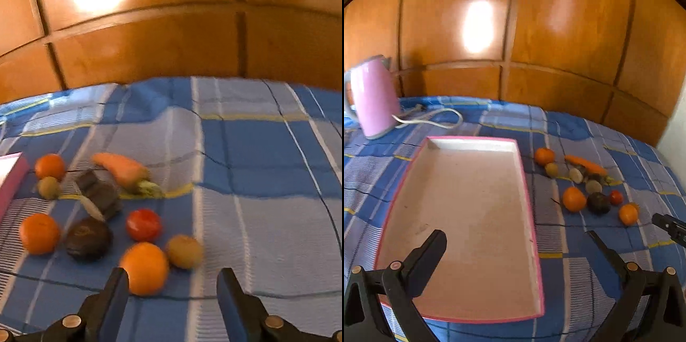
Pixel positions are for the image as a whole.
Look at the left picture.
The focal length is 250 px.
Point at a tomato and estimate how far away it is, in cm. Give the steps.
Pixel: (143, 224)
Edges: (125, 225), (162, 225)
Span in pixels = 162 - 125 = 37 px
Actual span: about 3.2 cm
Depth = focal length * actual span / span in pixels = 250 * 3.2 / 37 = 21.6 cm
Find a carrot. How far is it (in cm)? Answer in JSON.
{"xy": [122, 166], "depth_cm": 25.4}
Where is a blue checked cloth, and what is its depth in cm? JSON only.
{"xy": [298, 176], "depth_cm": 24.4}
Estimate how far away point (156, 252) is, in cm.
17.8
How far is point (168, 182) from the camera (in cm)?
25.8
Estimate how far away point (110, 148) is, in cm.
32.2
